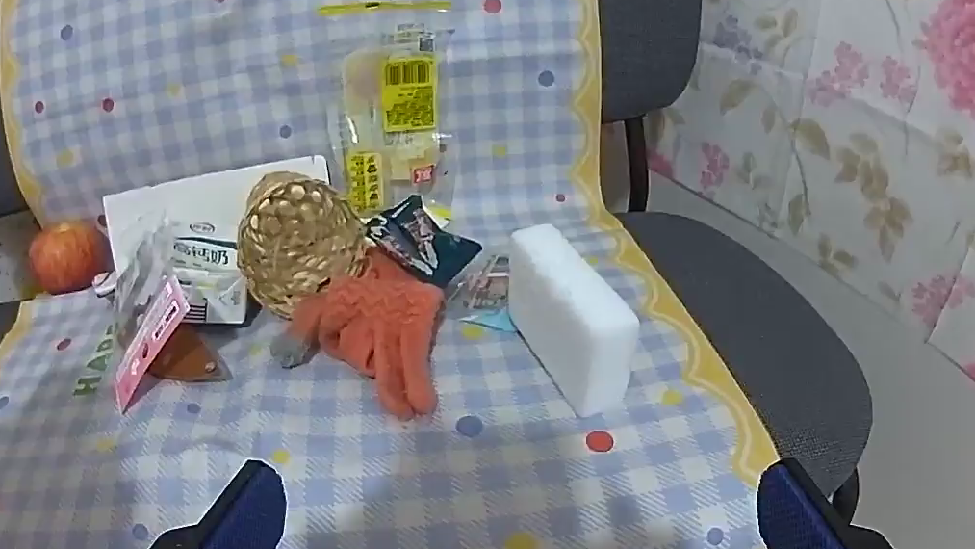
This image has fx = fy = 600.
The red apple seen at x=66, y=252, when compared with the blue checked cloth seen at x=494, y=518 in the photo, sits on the left.
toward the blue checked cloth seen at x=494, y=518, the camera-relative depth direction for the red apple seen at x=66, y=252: closer
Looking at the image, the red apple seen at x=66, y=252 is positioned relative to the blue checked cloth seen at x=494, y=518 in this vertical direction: up.
